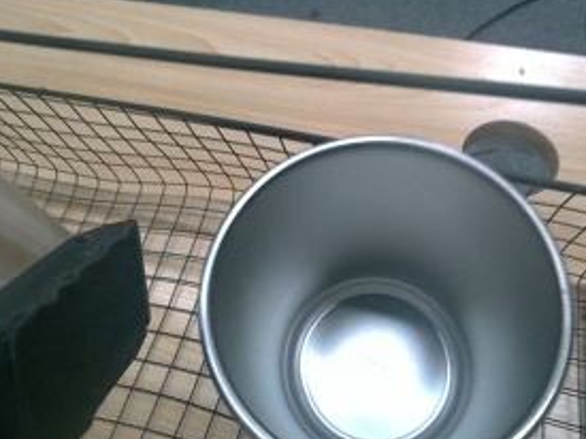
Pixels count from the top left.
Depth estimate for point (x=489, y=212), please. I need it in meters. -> 0.123 meters or so.
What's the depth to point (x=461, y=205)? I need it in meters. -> 0.129 meters.
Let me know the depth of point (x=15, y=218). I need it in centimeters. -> It's roughly 18.0 centimeters from the lens.
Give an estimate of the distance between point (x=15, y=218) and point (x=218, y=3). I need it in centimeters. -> 133.0 centimeters
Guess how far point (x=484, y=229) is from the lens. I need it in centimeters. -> Roughly 12.7 centimeters.
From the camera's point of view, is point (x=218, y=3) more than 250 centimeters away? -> Nope
